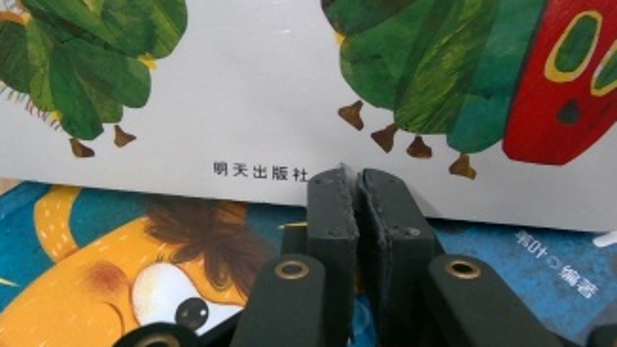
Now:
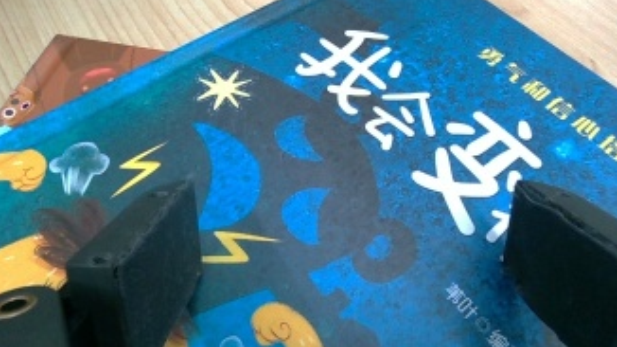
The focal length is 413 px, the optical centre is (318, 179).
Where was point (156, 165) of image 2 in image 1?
hidden
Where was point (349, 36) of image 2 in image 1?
hidden
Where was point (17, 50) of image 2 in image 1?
hidden
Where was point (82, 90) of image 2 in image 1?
hidden
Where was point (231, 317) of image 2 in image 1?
hidden
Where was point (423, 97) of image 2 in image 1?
hidden
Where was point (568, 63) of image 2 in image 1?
hidden
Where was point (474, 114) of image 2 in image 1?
hidden
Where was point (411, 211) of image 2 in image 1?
hidden
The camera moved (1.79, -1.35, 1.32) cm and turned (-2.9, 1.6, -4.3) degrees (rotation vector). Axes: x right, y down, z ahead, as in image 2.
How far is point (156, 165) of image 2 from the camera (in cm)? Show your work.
Same point in image 1: hidden, so can't triangulate
Estimated depth ≈ 11.6 cm
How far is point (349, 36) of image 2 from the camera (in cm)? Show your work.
Same point in image 1: hidden, so can't triangulate
Estimated depth ≈ 14.1 cm
